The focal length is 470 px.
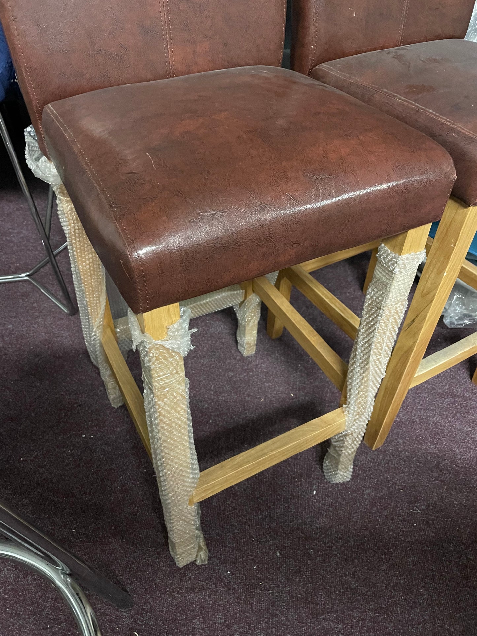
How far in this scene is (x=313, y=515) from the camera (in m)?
0.82

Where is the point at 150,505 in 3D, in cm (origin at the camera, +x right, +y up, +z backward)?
(-16, -33, -83)

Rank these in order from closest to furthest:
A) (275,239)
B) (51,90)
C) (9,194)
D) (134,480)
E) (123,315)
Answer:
(275,239), (51,90), (134,480), (123,315), (9,194)

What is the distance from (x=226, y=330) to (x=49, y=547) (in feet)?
2.50

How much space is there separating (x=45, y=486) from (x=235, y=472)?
0.40 meters

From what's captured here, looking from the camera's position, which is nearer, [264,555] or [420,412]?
[264,555]

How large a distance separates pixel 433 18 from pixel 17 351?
1.08 m

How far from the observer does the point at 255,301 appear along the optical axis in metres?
1.01

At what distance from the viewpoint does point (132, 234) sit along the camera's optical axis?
16.1 inches

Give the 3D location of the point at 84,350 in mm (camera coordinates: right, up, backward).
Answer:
(-364, -76, -1112)

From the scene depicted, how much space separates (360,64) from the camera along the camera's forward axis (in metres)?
0.72

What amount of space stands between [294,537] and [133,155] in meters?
0.66

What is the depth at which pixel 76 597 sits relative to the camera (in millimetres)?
485

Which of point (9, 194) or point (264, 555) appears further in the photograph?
point (9, 194)

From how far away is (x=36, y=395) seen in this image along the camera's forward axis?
1.01 metres

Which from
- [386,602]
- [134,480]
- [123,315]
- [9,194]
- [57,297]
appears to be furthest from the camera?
[9,194]

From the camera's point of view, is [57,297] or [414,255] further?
[57,297]

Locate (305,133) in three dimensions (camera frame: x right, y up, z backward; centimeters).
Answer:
(7, 20, -52)

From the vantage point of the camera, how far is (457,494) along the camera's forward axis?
86 cm

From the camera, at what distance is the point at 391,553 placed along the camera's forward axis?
0.78 m

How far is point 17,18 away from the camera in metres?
0.55

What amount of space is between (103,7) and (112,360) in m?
0.54

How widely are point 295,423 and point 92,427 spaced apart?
41 centimetres
